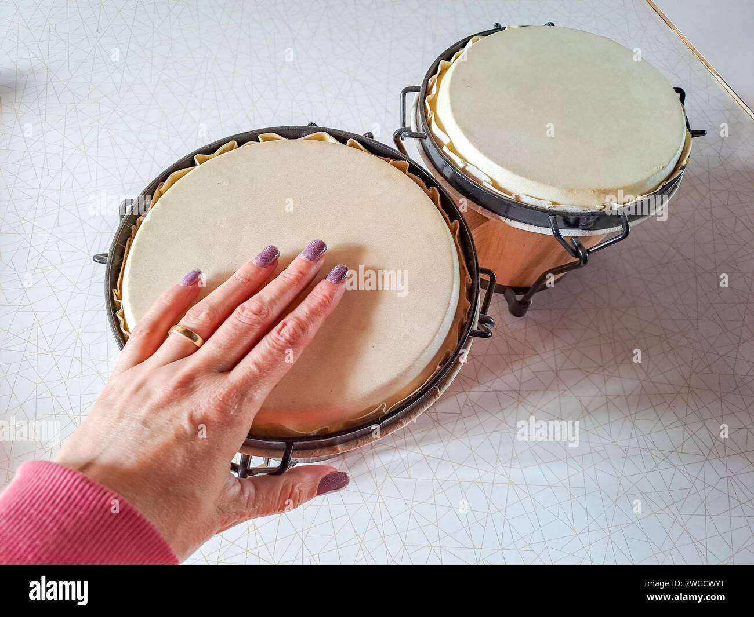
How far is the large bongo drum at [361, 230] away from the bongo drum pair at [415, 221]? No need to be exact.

3 centimeters

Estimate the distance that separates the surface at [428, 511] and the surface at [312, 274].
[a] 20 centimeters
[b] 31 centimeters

[a] 20 centimeters

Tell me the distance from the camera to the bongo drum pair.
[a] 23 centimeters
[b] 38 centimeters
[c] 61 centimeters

[b] 38 centimeters

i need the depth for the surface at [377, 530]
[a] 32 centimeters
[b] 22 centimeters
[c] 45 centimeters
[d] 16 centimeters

[c] 45 centimeters

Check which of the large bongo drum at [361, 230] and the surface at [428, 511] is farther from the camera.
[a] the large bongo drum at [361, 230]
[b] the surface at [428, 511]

[b] the surface at [428, 511]

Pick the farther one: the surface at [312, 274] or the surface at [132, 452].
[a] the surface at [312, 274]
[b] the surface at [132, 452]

[a] the surface at [312, 274]

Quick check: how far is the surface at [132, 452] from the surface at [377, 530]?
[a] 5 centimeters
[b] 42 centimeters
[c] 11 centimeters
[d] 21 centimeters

[d] 21 centimeters

